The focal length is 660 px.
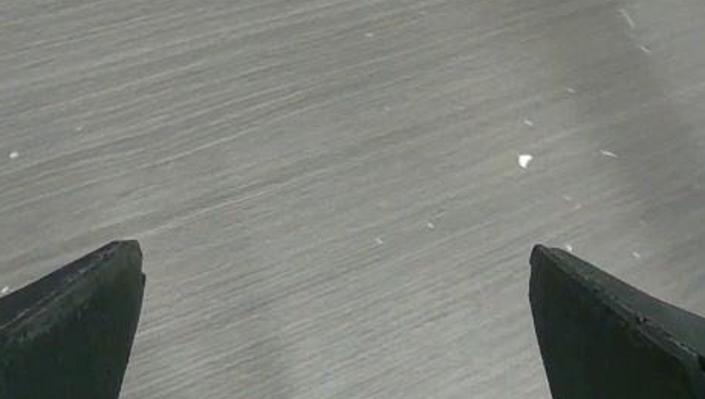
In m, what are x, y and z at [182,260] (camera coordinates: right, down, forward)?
(-0.094, 0.033, 0.364)

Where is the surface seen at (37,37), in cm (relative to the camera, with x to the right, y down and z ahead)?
(-18.2, -9.4, 37.5)

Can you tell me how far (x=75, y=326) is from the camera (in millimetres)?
113

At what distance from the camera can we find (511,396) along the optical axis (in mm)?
391

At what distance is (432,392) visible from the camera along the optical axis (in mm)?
380

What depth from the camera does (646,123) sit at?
46.8 centimetres

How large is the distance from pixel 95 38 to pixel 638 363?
1.199 feet

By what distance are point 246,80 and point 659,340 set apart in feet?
1.121

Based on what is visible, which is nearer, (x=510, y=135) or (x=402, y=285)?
(x=402, y=285)

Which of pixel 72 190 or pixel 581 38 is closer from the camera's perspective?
pixel 72 190

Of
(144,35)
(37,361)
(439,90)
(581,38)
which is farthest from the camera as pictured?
(581,38)

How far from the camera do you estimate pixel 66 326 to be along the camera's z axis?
0.357 feet

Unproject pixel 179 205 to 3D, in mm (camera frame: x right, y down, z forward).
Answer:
(-97, 3, 371)

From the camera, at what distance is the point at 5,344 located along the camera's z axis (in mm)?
89

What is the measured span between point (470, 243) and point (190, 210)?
17.0 centimetres

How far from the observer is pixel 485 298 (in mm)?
403

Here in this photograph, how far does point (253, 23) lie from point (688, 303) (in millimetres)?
337

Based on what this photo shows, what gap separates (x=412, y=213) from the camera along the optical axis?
406 mm

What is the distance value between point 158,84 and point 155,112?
0.058 feet

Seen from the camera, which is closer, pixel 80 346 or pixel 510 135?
pixel 80 346

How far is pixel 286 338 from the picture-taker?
0.367 m

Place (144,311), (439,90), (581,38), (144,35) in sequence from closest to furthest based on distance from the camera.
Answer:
(144,311) → (144,35) → (439,90) → (581,38)

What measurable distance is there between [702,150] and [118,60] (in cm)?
40.3
